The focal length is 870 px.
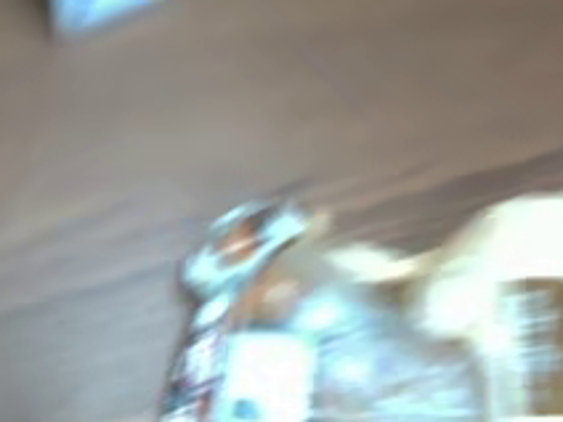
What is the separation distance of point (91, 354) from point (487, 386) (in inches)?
7.61

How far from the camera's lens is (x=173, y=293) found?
46.7 cm

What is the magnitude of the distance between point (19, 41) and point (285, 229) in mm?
187

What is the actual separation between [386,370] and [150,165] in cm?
16.7

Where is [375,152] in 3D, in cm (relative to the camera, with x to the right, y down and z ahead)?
(5.0, -3.2, 52.2)

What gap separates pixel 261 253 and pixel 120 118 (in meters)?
0.116

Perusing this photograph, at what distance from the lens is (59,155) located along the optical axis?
472 mm

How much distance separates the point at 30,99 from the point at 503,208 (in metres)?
0.258

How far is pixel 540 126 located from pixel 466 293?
0.143 meters

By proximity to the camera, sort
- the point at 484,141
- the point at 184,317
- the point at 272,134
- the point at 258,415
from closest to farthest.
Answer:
the point at 258,415 < the point at 184,317 < the point at 272,134 < the point at 484,141

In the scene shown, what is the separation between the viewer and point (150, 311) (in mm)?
460

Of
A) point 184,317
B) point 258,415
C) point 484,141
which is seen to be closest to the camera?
point 258,415

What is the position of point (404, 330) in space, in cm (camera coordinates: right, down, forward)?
(5.7, 5.8, 44.0)

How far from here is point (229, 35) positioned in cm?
52.0

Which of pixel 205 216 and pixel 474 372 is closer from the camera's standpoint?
pixel 474 372

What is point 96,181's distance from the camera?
1.552ft

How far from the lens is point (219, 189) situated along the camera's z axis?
491mm

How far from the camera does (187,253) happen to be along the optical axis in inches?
18.70

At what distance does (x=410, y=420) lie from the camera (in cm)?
43.1

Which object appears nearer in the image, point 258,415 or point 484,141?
point 258,415

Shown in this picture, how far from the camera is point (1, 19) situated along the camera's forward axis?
48.6 centimetres

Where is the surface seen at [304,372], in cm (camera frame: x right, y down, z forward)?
(1.0, 7.9, 42.9)

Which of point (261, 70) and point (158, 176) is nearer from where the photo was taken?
point (158, 176)
